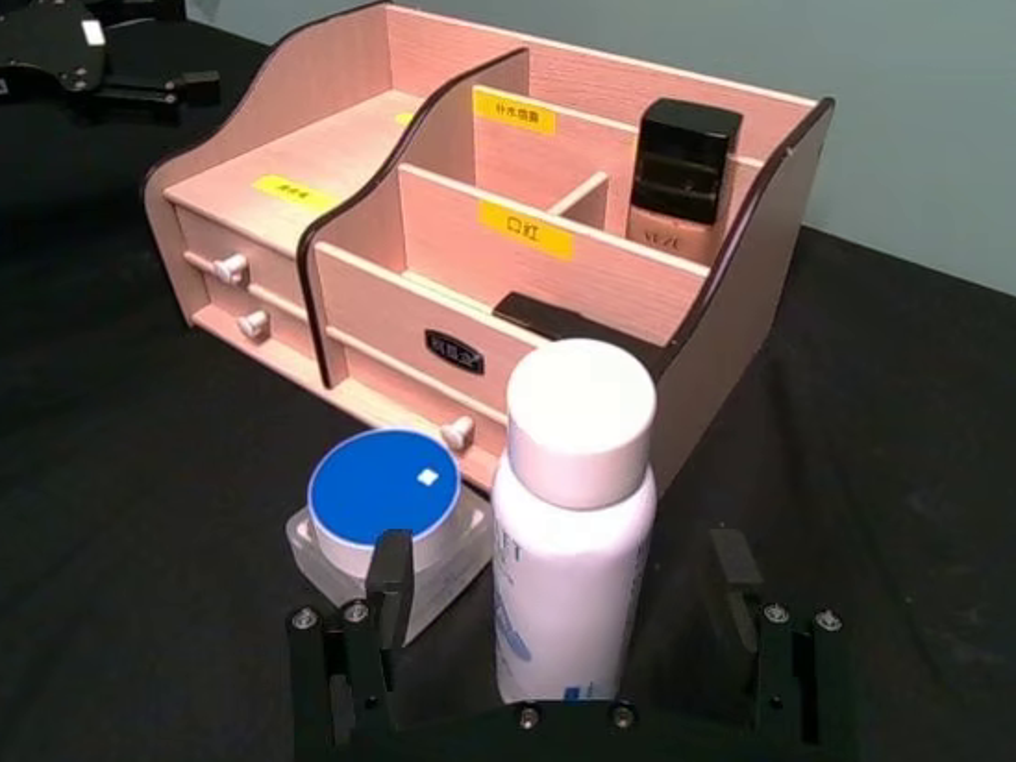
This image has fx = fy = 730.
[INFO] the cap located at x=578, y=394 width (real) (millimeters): 32
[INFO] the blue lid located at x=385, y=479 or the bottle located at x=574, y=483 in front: bottle
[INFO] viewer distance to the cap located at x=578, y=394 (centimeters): 17
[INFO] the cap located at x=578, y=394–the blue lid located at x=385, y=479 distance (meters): 0.12
